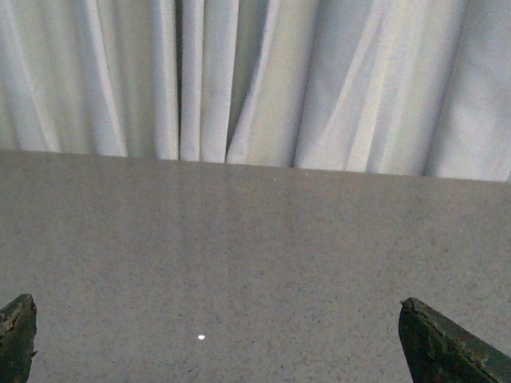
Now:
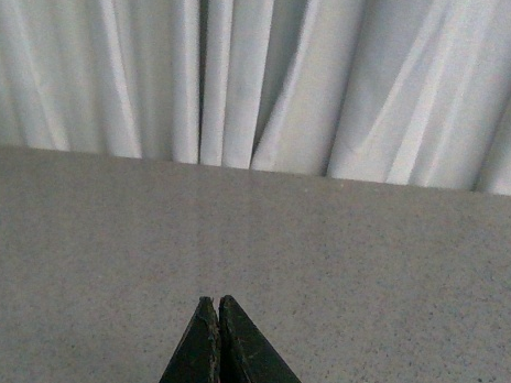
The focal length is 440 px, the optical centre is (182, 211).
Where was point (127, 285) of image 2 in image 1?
[115, 258]
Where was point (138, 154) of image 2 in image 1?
[124, 153]
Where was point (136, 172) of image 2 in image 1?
[122, 167]
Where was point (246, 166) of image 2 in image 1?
[221, 161]
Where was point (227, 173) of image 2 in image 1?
[204, 166]
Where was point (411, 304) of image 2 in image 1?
[363, 265]
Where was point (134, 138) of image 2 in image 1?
[120, 139]
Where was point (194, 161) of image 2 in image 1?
[175, 158]
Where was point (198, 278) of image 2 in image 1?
[179, 251]
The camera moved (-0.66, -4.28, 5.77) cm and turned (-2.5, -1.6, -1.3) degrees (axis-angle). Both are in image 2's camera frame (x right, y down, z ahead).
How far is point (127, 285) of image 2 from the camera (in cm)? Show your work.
In image 1: (115, 258)
Lens distortion: small
With the camera's turn undone = (115, 258) rotated by (2.5, 1.6, 1.3) degrees = (127, 237)
Parallax in y = 237 - 285 = -48 px
Pixels from centre = 237 - 211 = 26 px
Depth = (focal length * move down - pixels from centre * move ahead) / parallax = (440 * (-4.28) - 26 * 5.77) / (-48) = (-1883.2 - 150.02) / (-48) = -2033.22 / (-48) = 42.4 cm
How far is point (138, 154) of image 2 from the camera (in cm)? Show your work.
In image 1: (124, 153)
Lens distortion: small
With the camera's turn undone = (124, 153) rotated by (2.5, 1.6, 1.3) degrees = (138, 132)
Parallax in y = 132 - 154 = -22 px
Pixels from centre = 132 - 211 = -79 px
Depth = (focal length * move down - pixels from centre * move ahead) / parallax = (440 * (-4.28) - (-79) * 5.77) / (-22) = (-1883.2 - (-455.83)) / (-22) = -1427.37 / (-22) = 64.9 cm
